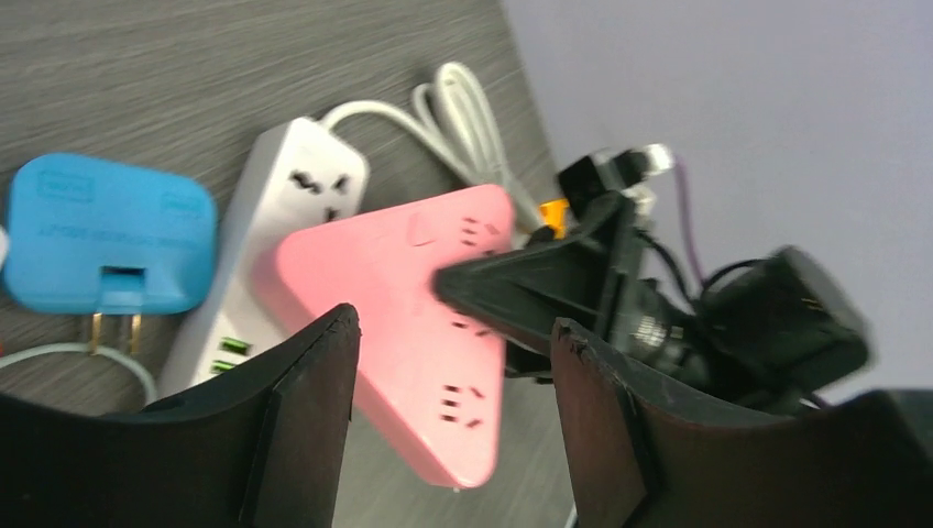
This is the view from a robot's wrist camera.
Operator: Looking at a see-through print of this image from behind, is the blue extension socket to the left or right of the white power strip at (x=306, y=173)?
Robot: right
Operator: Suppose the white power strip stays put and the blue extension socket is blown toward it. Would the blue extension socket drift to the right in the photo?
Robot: yes
